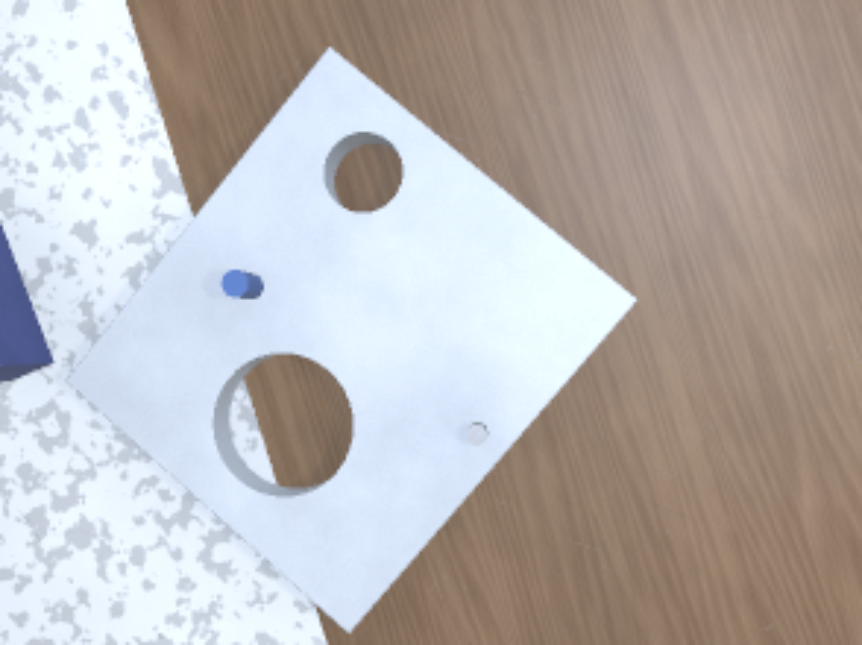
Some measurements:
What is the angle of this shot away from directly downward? 6°.
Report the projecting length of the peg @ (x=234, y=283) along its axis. 0.018 m.
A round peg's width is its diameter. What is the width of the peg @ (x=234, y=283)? 0.009 m.
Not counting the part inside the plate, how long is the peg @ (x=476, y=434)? 0.007 m.
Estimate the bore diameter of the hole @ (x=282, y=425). 0.052 m.
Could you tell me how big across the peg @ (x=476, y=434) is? 0.007 m.
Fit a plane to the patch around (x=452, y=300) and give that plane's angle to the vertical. 90°.
